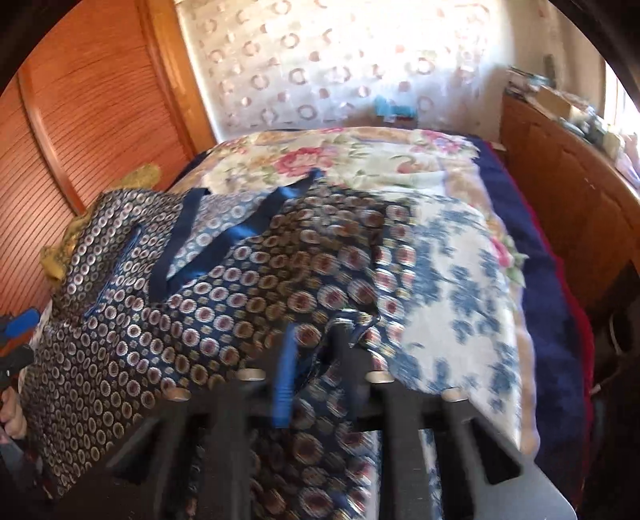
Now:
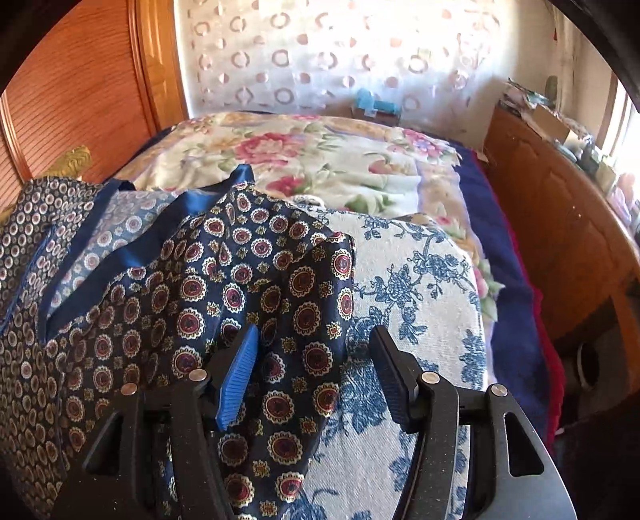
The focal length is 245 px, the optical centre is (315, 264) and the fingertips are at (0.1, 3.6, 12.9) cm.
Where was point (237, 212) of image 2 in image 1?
[321, 196]
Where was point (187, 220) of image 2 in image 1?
[288, 202]
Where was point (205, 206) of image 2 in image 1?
[297, 193]
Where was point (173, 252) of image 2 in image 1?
[283, 221]
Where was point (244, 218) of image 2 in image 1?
[327, 199]
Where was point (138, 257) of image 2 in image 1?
[253, 229]
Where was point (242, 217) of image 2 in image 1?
[325, 199]
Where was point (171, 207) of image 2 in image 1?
[270, 197]
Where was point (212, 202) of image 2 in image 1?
[302, 190]
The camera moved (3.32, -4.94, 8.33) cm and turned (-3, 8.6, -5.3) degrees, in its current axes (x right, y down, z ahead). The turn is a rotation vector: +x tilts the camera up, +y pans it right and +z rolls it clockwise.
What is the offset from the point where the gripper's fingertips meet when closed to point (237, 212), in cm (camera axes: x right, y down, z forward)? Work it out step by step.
In image 1: (321, 196)
Lens distortion: too large to triangulate
Estimated depth ≈ 15.6 cm
Right of the camera ≈ -5.2 cm
Down from the camera ≈ -3.5 cm
Offset = (right, down, depth) − fingertips = (-5.2, -3.5, 15.6) − (0.1, 3.6, 12.9) = (-5.3, -7.1, 2.7) cm
Is that point where the fingertips would close? no
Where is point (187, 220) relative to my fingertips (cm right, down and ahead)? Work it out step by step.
In image 1: (288, 202)
Lens distortion: too large to triangulate
Estimated depth ≈ 14.9 cm
Right of the camera ≈ -8.7 cm
Down from the camera ≈ -3.0 cm
Offset = (right, down, depth) − fingertips = (-8.7, -3.0, 14.9) − (0.1, 3.6, 12.9) = (-8.8, -6.6, 2.0) cm
Is that point where the fingertips would close? no
